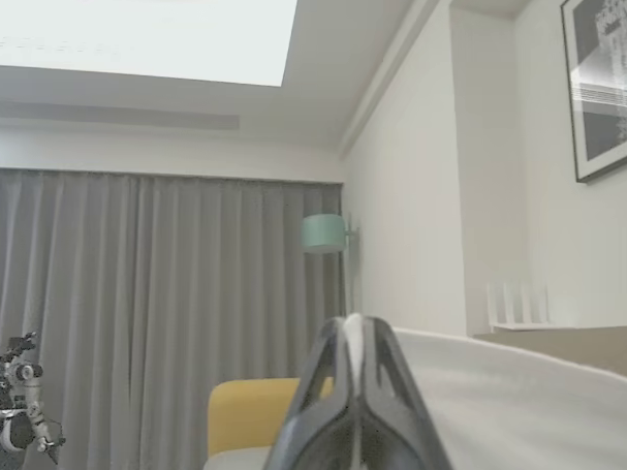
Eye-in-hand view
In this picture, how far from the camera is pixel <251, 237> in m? ~3.65m
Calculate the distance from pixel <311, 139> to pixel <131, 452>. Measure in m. ~2.44m
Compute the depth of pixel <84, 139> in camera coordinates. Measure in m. ~3.59m
